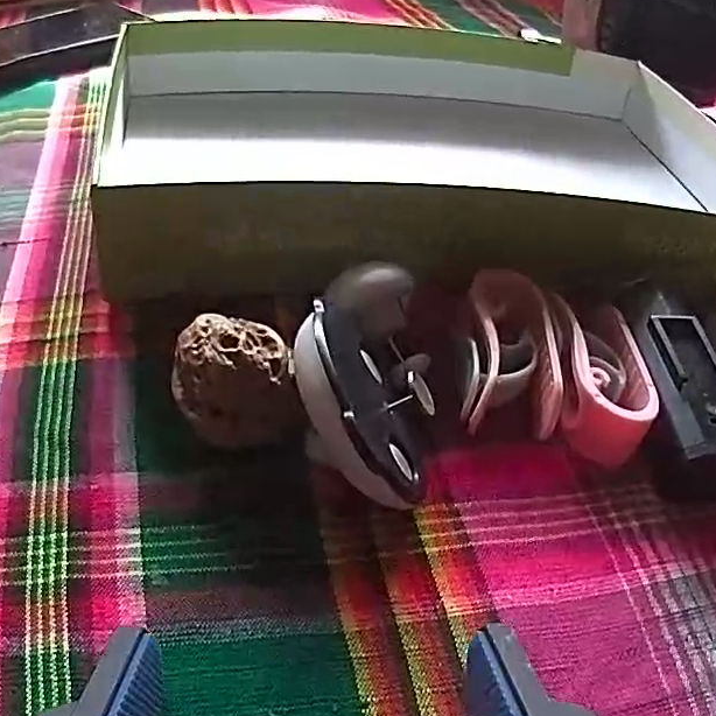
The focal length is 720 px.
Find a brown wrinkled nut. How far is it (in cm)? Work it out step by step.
Pixel: (232, 369)
Edges: (219, 314), (246, 447)
Apparent size = √((246 - 219)² + (447 - 314)²) = 136 px
Actual size ≈ 2.9 cm
Distance from the camera = focal length × actual size / apparent size = 720 × 2.9 / 136 = 15.4 cm
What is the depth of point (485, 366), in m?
0.165
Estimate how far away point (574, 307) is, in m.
0.192
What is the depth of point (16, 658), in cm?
12.4
